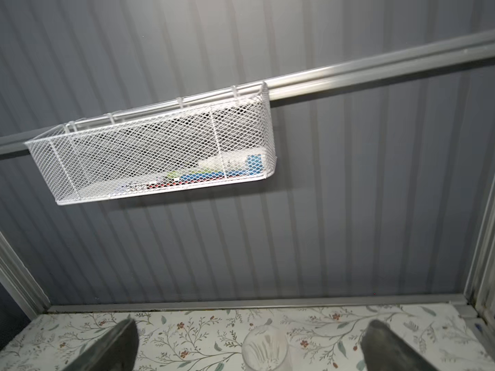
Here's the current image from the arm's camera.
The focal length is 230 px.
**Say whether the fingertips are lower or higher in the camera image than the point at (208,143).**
lower

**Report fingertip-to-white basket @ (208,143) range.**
11.5 inches

